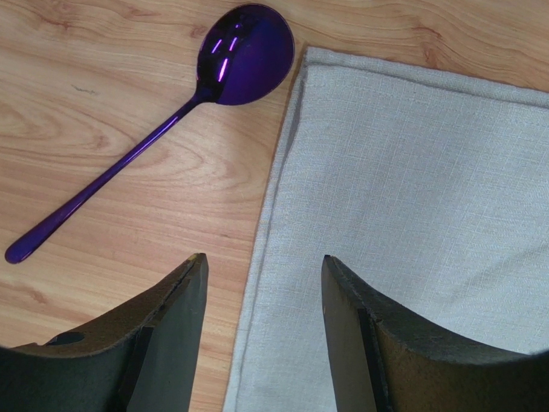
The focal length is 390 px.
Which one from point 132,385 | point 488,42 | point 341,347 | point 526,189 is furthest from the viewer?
point 526,189

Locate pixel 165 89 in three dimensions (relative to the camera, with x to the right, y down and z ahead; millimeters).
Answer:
(-56, -60, 201)

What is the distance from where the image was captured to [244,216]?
0.23 metres

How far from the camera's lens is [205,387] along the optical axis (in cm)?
27.2

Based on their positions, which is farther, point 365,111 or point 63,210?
point 63,210

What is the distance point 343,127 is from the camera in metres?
0.21

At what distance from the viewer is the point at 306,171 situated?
215 millimetres

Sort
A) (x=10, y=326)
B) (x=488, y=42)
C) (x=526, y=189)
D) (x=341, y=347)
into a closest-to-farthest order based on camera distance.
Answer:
(x=341, y=347) < (x=488, y=42) < (x=526, y=189) < (x=10, y=326)

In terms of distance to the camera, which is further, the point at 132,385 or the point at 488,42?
the point at 488,42

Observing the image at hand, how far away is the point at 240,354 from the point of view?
10.26 inches

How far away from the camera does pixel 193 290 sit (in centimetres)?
11.8

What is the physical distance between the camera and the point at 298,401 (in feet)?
0.90

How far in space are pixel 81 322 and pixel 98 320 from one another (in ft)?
0.64

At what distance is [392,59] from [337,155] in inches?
2.13

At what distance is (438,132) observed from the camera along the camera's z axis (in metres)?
0.21

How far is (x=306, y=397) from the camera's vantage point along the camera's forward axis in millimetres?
273

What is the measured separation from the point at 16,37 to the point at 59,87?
0.096 ft

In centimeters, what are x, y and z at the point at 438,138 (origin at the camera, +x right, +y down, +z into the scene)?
(8.6, -3.5, 20.8)

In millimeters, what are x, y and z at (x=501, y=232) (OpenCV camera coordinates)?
(130, 15, 227)

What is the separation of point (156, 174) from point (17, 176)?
0.262ft

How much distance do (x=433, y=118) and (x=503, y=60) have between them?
0.04 meters

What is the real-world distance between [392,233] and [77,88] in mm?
188

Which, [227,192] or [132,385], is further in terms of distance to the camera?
[227,192]
